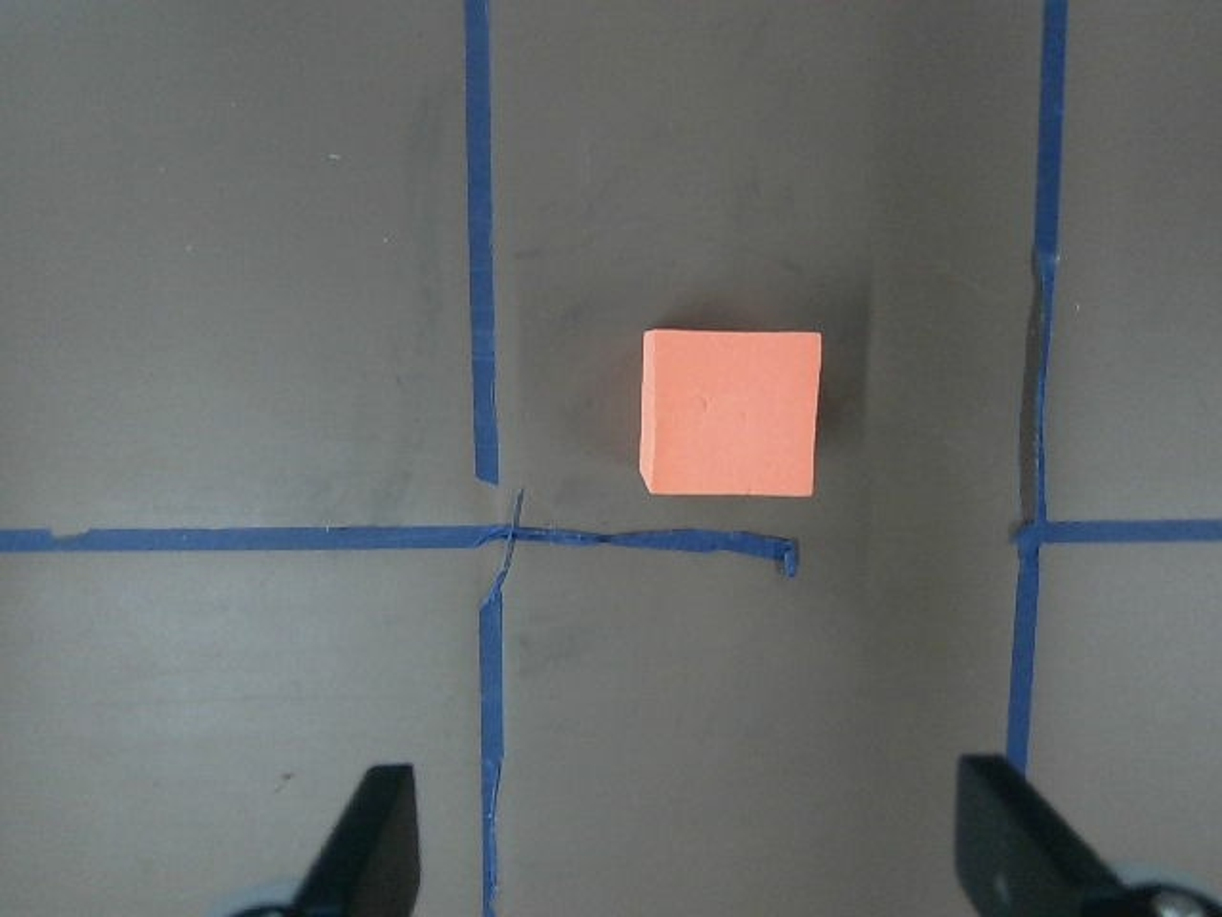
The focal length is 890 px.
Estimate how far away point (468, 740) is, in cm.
39.8
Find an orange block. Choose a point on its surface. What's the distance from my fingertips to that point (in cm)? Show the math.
Where the fingertips would meet: at (680, 781), depth: about 16.0 cm
Orange block: at (728, 396), depth: about 31.9 cm
Forward = object depth - fingertip depth = 31.9 - 16.0 = 15.9 cm
Right of the fingertips: about 2.9 cm
Down from the fingertips: about -8.1 cm
Total distance = sqrt(forward^2 + right^2 + down^2) = sqrt(15.9^2 + 2.9^2 + (-8.1)^2) = 18.1 cm
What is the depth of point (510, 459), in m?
0.381
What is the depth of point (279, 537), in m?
0.385
